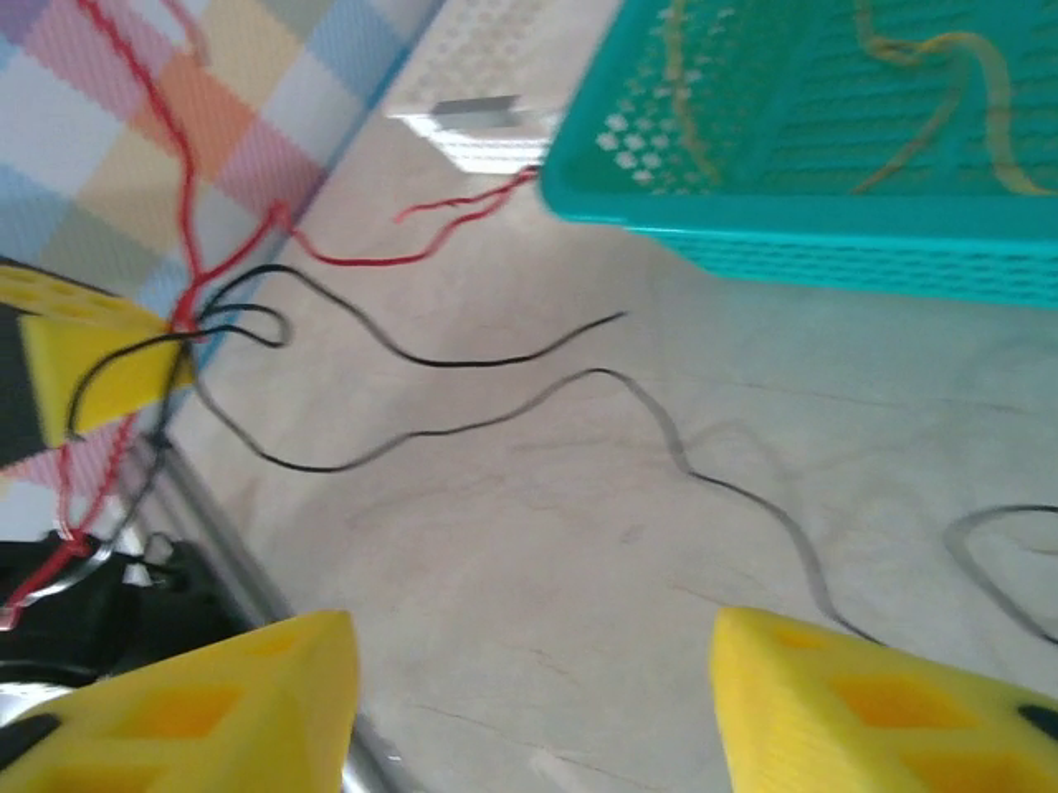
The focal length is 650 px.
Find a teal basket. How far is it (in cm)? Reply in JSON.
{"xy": [795, 111], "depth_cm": 34.7}
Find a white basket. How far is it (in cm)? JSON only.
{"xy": [486, 83], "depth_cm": 51.1}
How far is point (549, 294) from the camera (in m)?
0.41
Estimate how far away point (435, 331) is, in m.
0.46
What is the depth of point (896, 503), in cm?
24.9
